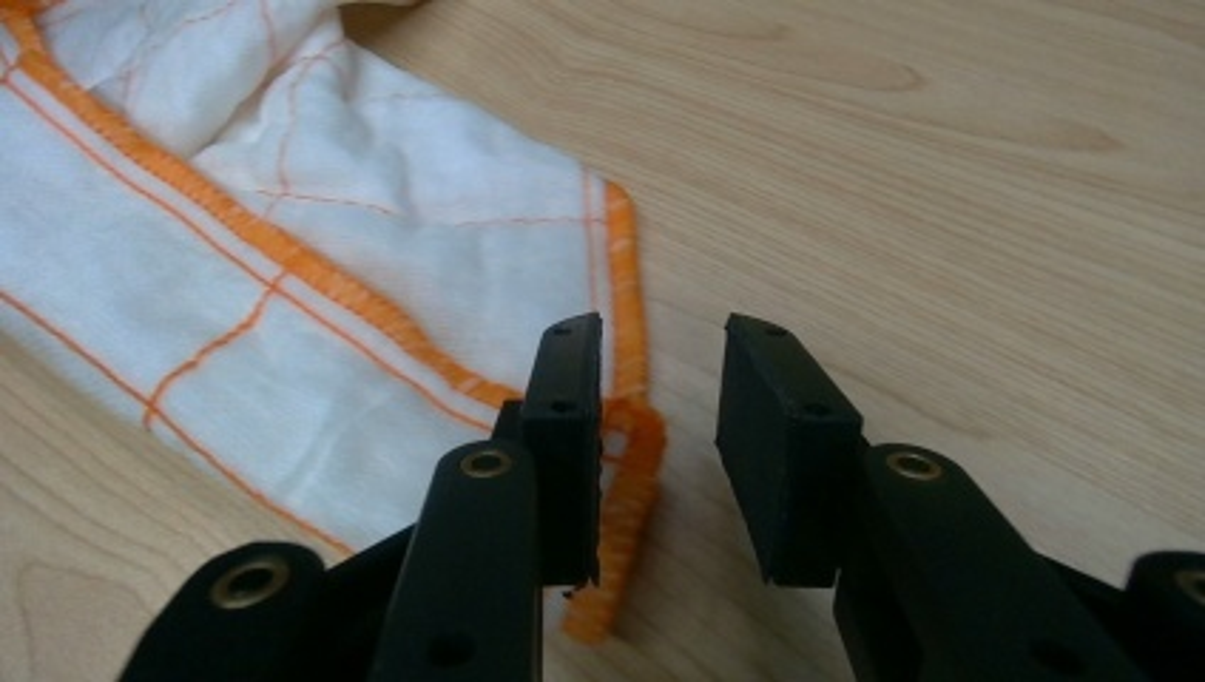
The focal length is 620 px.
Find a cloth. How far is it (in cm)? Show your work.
Position in the image: (302, 248)
Edge pixels: (206, 467), (446, 94)
Apparent size = √((446 - 206)² + (467 - 94)²) = 444 px
Actual size ≈ 11.0 cm
Distance = focal length × actual size / apparent size = 620 × 11.0 / 444 = 15.4 cm
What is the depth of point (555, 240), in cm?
15.3
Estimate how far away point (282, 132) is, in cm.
15.5
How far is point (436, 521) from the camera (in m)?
0.061
